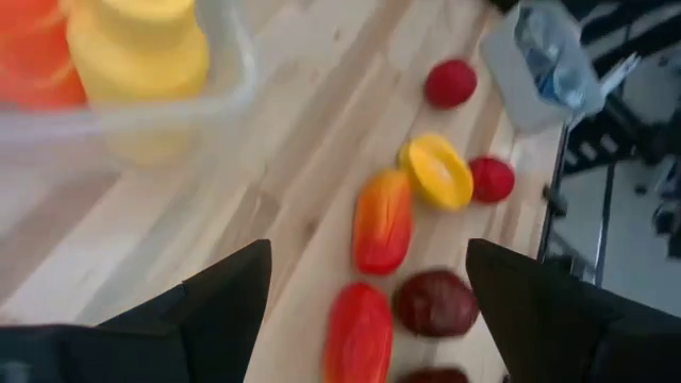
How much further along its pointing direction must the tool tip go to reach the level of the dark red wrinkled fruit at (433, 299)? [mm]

185 mm ahead.

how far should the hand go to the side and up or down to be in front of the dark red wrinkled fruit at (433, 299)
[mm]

Jog 78 mm to the right and 156 mm down.

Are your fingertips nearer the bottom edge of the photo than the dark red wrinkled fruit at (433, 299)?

No.

